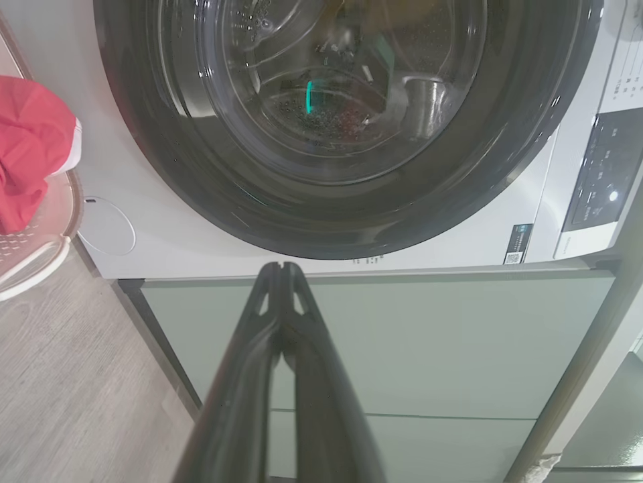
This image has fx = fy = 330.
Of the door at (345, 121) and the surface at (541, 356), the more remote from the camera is the surface at (541, 356).
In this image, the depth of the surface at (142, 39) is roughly 34.5 cm.
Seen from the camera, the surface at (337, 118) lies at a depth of 44.2 cm.
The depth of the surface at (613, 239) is 50.2 cm.
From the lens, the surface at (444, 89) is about 39.1 cm away.
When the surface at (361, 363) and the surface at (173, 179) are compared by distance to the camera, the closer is the surface at (173, 179).
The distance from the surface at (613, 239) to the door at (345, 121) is 42.8 cm.
